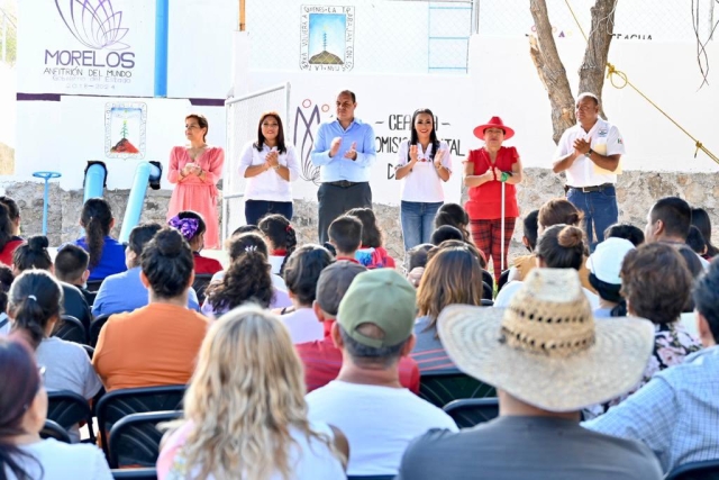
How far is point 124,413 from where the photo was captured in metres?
3.95

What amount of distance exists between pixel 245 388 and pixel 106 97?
44.2ft

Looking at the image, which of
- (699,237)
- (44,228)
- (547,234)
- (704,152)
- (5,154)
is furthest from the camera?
(5,154)

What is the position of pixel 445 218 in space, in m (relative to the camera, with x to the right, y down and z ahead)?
(0.62, -0.15, 8.13)

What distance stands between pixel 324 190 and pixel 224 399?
7.70 metres

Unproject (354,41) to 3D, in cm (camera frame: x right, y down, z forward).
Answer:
(-8, -297, 1680)

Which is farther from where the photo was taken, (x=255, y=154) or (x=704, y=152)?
(x=704, y=152)

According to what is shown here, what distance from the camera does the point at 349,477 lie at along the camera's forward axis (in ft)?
9.73

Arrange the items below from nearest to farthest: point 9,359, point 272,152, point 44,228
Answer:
1. point 9,359
2. point 272,152
3. point 44,228

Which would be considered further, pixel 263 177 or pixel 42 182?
pixel 42 182

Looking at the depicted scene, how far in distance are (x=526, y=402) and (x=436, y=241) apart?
480 centimetres

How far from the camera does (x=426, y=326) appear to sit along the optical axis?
461 centimetres

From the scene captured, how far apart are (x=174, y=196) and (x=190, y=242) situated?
13.2ft

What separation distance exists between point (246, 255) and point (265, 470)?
2546 millimetres

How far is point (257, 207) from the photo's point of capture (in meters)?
10.1

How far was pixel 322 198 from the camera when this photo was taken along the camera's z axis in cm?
1025

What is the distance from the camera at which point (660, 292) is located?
12.5 feet

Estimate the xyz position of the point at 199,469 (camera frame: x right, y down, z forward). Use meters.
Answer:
(-0.37, 0.53, 2.59)

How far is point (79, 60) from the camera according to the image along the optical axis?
17531 millimetres

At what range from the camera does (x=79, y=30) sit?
17469 millimetres

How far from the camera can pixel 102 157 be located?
15523 mm

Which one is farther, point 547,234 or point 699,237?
point 699,237

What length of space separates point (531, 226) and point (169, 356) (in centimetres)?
404
